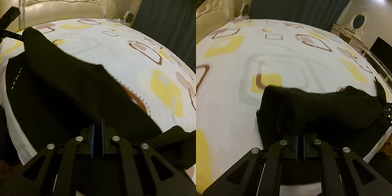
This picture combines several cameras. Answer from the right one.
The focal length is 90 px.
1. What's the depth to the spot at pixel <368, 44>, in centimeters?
147.7 cm
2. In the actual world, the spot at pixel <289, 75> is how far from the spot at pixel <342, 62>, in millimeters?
398 mm
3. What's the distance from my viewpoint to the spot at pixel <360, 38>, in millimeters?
1655 mm
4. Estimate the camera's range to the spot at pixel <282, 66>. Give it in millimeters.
296 mm
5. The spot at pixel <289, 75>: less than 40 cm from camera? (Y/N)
Y
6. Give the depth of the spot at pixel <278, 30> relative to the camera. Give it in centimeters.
58.3 cm
